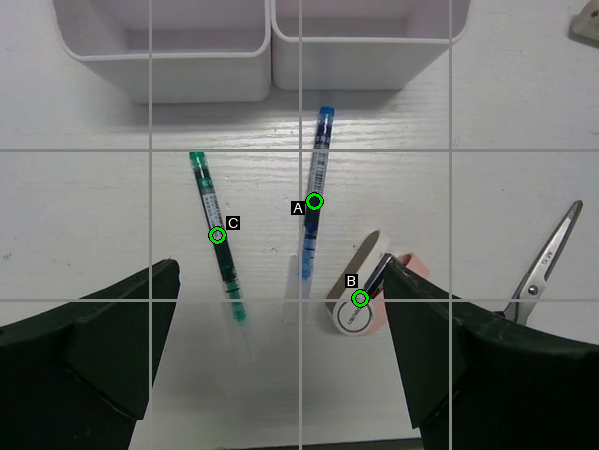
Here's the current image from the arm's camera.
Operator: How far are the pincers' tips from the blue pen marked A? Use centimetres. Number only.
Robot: 9.4
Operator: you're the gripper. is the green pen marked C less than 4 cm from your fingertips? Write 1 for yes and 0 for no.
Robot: 0
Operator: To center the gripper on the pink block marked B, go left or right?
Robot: right
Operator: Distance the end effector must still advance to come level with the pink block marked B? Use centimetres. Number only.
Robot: 2.6
